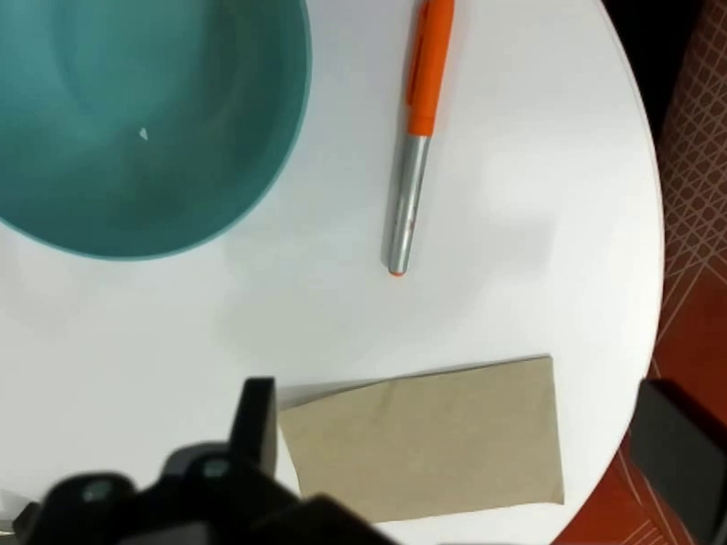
Which of the light blue bowl at (97, 171) or the white worktop at (124, 361) is the shorter distance from the camera? The light blue bowl.
Which object lies further away from the lens, the orange-and-silver pen at (418, 135) or the brown sheet at (436, 442)? The brown sheet.
